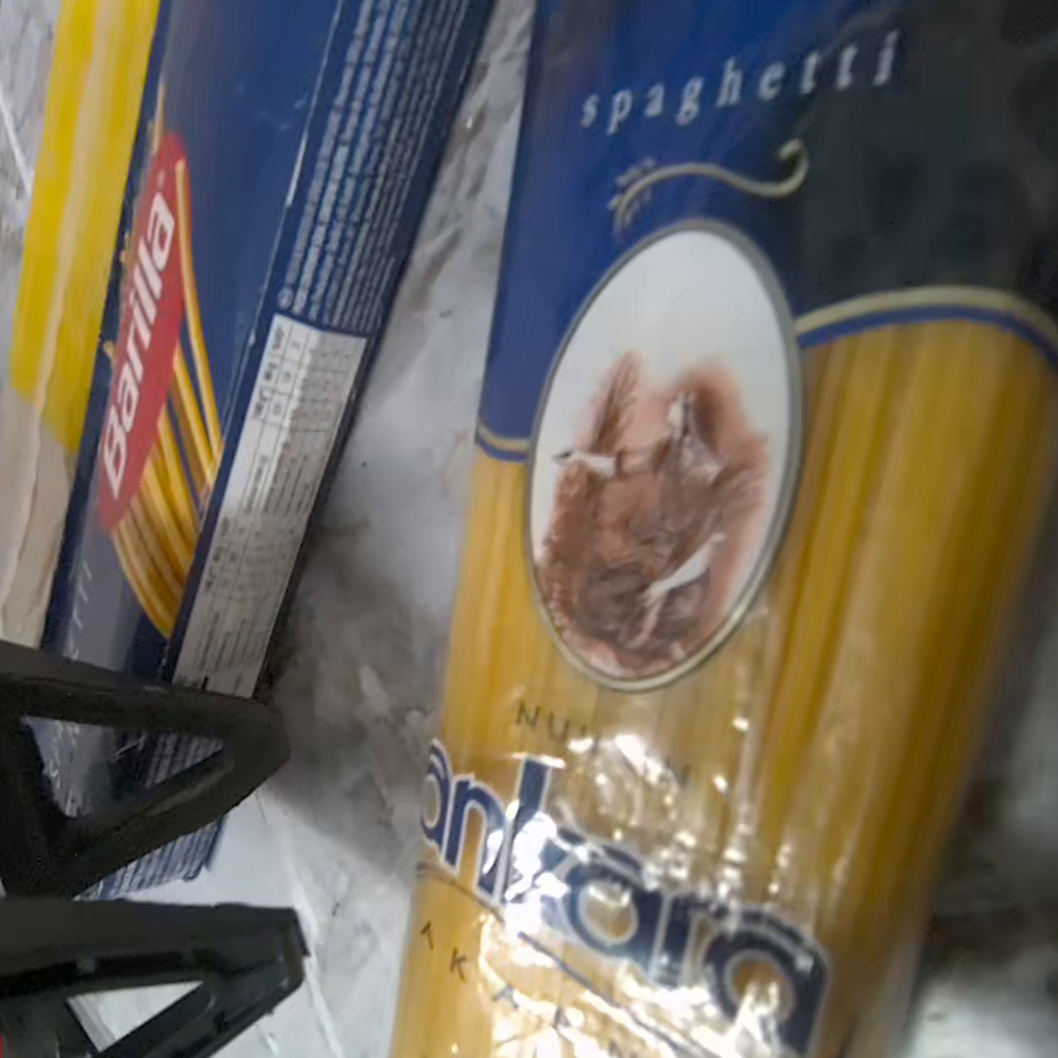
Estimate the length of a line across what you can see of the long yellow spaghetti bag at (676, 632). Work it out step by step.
True span ≈ 7.4 cm
Edge pixels: (458, 601), (994, 678)
Span in the image = √((994 − 458)² + (678 − 601)²) = 542 px
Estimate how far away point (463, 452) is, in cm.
17.1
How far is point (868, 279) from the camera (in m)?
0.092
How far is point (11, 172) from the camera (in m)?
0.330
